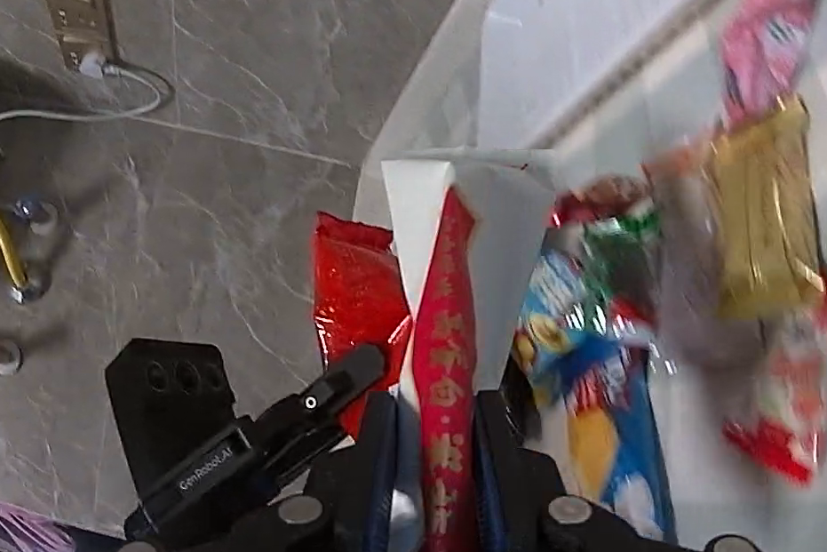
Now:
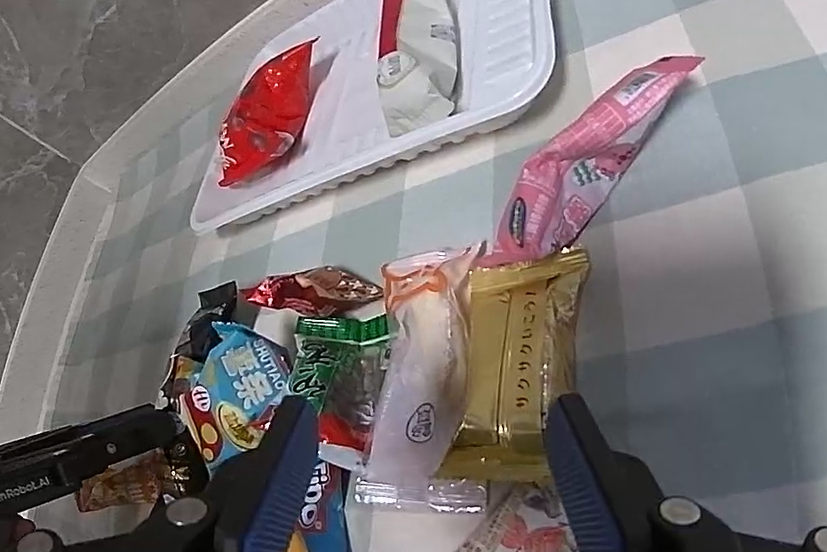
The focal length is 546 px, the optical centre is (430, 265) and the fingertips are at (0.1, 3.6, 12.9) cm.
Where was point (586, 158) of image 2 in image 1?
[772, 16]
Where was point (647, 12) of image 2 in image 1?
out of view
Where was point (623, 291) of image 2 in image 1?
out of view
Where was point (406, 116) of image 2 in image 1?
[628, 22]
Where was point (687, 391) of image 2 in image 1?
out of view
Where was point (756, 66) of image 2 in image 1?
out of view
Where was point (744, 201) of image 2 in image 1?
out of view
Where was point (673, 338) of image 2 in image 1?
out of view
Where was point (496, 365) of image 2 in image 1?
[744, 221]
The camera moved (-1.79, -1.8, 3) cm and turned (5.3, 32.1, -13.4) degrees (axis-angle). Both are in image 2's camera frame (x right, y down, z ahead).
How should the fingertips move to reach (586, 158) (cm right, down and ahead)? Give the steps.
Match in image 1: (772, 16)
Lens distortion: too large to triangulate
Estimated depth: about 19.7 cm
Right of the camera: about 5.9 cm
Down from the camera: about -4.0 cm
From the fingertips = (right, down, depth) - fingertips = (5.9, -4.0, 19.7) - (0.1, 3.6, 12.9) = (5.8, -7.6, 6.8) cm
Would closing now pinch that exact spot? no
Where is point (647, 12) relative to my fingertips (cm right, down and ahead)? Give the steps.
Match in image 1: out of view, so can't triangulate
Estimated depth: about 23.7 cm
Right of the camera: about 10.9 cm
Down from the camera: about -12.7 cm
From the fingertips = (right, down, depth) - fingertips = (10.9, -12.7, 23.7) - (0.1, 3.6, 12.9) = (10.8, -16.3, 10.8) cm
Would closing now pinch that exact spot? no
